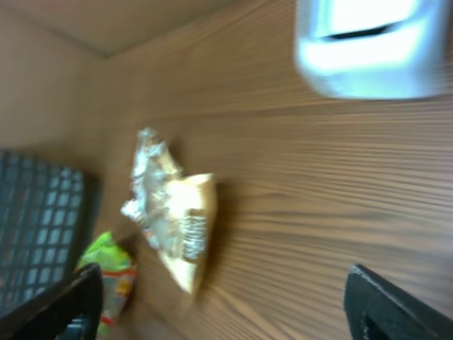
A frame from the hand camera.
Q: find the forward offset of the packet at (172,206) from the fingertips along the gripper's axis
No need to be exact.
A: ~26 centimeters
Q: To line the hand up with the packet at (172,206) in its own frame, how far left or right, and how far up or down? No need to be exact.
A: 6 centimeters left and 13 centimeters down
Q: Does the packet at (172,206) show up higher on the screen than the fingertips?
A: yes
